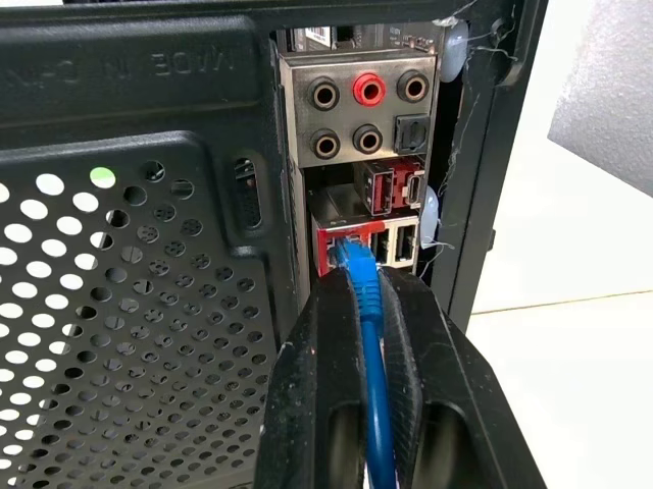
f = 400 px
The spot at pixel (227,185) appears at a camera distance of 10 centimetres.
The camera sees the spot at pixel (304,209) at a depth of 12 centimetres.
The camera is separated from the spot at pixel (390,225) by 13 centimetres.
